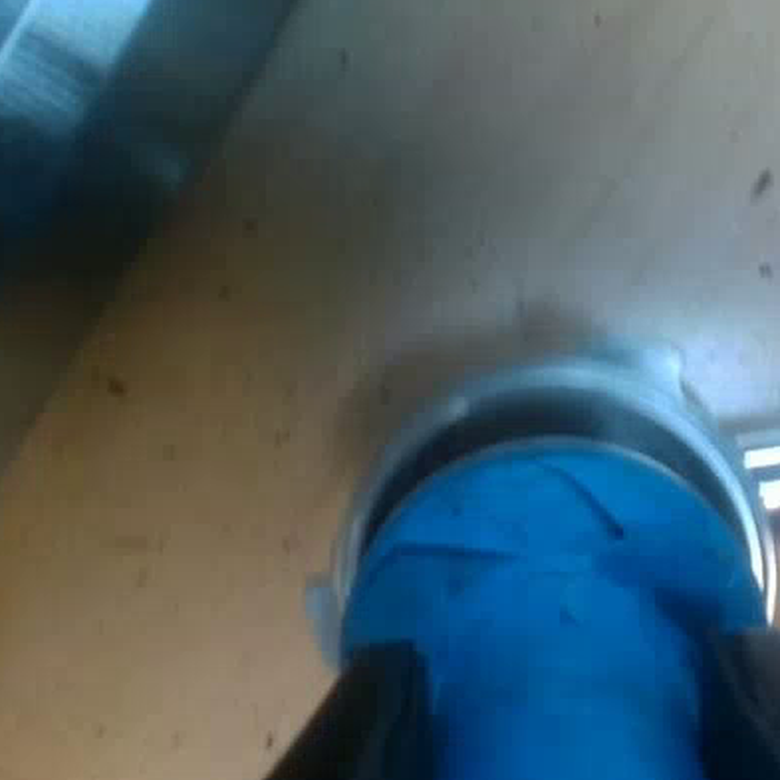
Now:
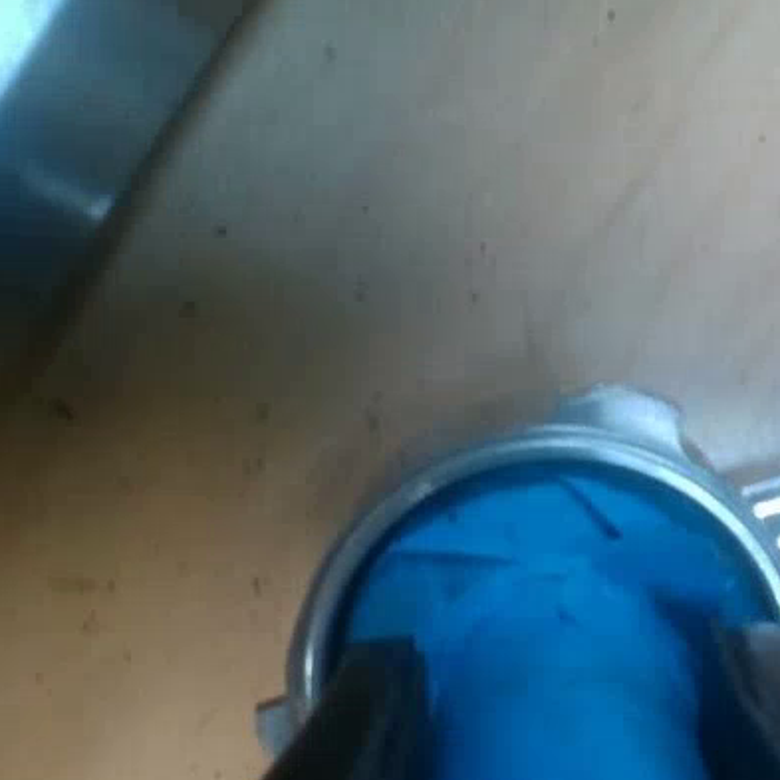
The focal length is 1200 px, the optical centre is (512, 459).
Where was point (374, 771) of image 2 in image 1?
on the gripper
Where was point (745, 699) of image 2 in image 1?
on the gripper
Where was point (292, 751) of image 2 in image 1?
on the gripper
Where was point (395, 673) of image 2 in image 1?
on the gripper
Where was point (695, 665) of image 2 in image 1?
on the gripper
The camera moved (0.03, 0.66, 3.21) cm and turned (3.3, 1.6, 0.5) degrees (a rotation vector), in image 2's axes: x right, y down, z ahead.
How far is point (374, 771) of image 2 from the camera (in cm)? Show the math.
Match in image 1: it moves with the camera, so can't triangulate
Depth: about 9.3 cm
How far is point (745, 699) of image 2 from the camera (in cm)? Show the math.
Match in image 1: it moves with the camera, so can't triangulate
Depth: about 9.9 cm
